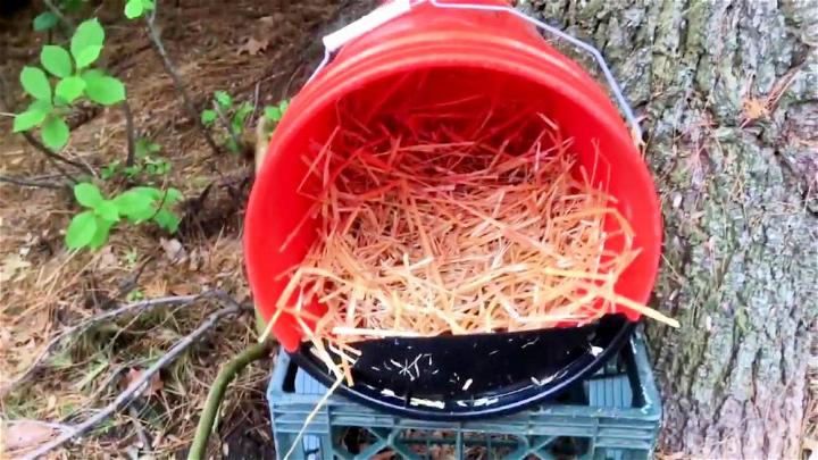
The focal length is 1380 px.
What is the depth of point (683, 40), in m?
1.08
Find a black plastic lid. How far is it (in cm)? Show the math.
Location: (473, 369)
Endpoints: (312, 376), (619, 349)
Size in the image = √((619 - 312)² + (376 - 349)²) = 308 px
Actual size ≈ 22.5 cm
Depth = focal length × actual size / size in the image = 1380 × 22.5 / 308 = 100.8 cm
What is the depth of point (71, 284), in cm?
139.1
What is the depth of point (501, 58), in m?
0.91
